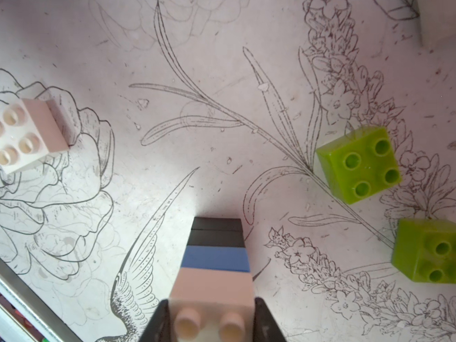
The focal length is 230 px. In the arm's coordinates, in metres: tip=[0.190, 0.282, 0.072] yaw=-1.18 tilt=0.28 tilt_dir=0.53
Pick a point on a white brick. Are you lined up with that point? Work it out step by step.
White brick: at (213, 340)
Where the gripper would land: (211, 313)
Error right in the image ~ 0.001 m
Error up in the image ~ -0.002 m
Image right, in the arm's axes = (cos(yaw), sin(yaw)) = (cos(-1.18), sin(-1.18)) = (0.381, -0.925)
Image up, in the arm's axes = (-sin(yaw), cos(yaw)) = (0.925, 0.381)
Move = error right * image right + error up * image up = 0.001 * (0.381, -0.925) + (-0.002) * (0.925, 0.381) = (-0.001, -0.002) m
New position = tip + move = (0.190, 0.282) + (-0.001, -0.002) = (0.189, 0.280) m
Distance to move = sqrt((-0.001)**2 + (-0.002)**2) = 0.002 m
Lined up (within 0.02 m)? 0.002 < 0.02, so yes
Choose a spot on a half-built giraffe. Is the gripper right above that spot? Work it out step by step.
Half-built giraffe: at (214, 259)
Where the gripper would land: (211, 313)
Error right in the image ~ 0.000 m
Error up in the image ~ 0.012 m
Image right, in the arm's axes = (cos(yaw), sin(yaw)) = (cos(-1.18), sin(-1.18)) = (0.381, -0.925)
Image up, in the arm's axes = (-sin(yaw), cos(yaw)) = (0.925, 0.381)
Move = error right * image right + error up * image up = 0.000 * (0.381, -0.925) + 0.012 * (0.925, 0.381) = (0.011, 0.005) m
New position = tip + move = (0.190, 0.282) + (0.011, 0.005) = (0.201, 0.287) m
Distance to move = sqrt(0.011**2 + 0.005**2) = 0.012 m
Lined up (within 0.02 m)? 0.012 < 0.02, so yes
